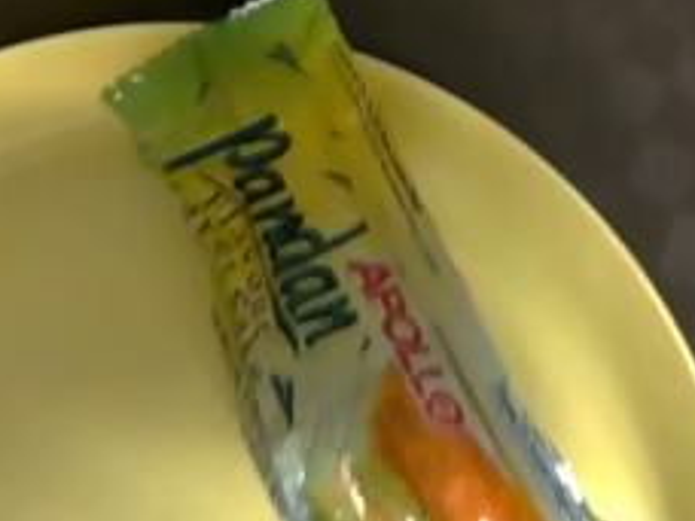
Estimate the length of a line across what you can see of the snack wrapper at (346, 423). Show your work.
Real size ≈ 4.4 cm
Opposite edges: (263, 473), (489, 339)
Size in the image = sqrt((489 - 263)^2 + (473 - 339)^2) = 263 px
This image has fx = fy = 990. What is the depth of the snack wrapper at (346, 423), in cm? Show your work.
Depth = focal length * real size / size in the image = 990 * 4.4 / 263 = 16.6 cm
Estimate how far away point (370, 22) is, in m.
0.21
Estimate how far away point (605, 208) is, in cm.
19.9
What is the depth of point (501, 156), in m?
0.17
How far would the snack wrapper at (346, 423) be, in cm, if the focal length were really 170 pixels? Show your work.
Depth = focal length * real size / size in the image = 170 * 4.4 / 263 = 2.8 cm
